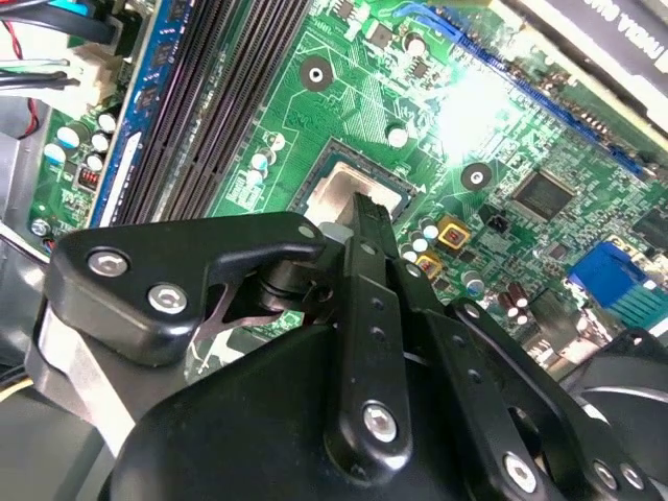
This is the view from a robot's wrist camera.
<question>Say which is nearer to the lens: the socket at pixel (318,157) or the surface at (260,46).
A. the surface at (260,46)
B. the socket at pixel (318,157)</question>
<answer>A</answer>
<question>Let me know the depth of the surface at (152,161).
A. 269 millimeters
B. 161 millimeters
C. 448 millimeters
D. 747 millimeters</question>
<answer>B</answer>
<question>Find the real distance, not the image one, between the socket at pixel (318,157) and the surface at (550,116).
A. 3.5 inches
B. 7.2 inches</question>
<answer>A</answer>
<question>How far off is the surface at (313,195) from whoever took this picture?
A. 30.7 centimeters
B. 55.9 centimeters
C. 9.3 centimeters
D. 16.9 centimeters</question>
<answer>D</answer>
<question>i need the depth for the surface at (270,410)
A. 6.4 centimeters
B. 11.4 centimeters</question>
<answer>A</answer>
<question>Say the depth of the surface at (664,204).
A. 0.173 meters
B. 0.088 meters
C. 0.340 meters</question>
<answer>A</answer>
